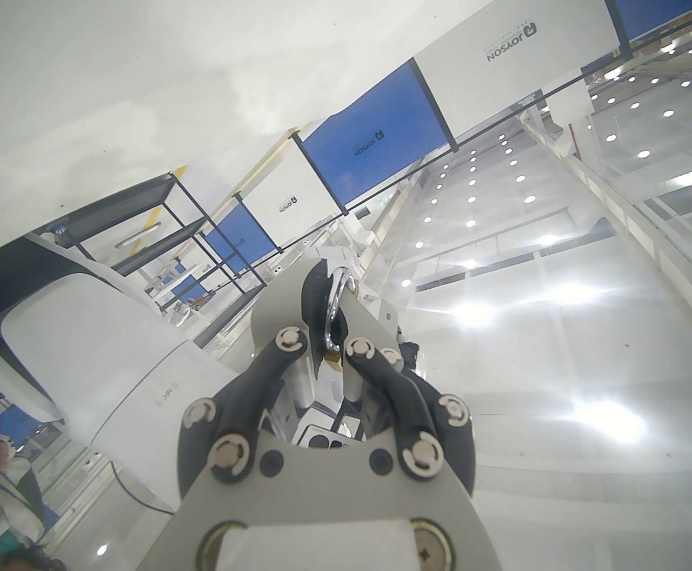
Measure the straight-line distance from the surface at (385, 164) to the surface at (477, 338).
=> 3490 millimetres.
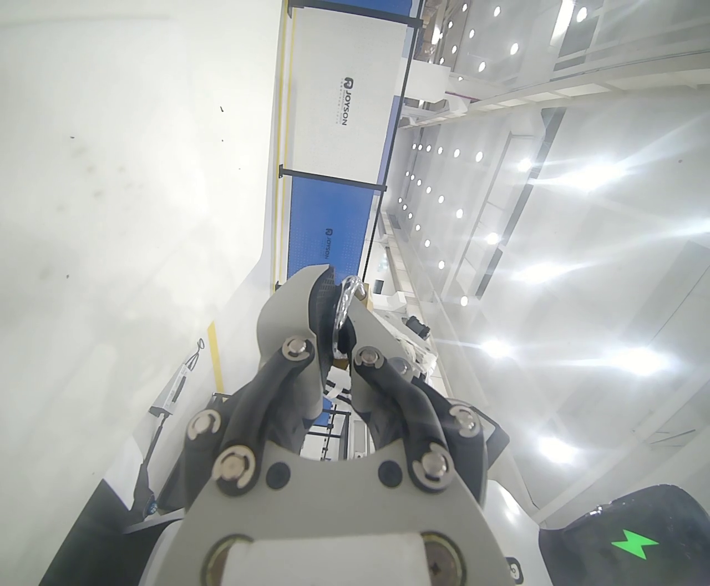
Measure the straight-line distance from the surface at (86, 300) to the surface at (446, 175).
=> 8329 millimetres.
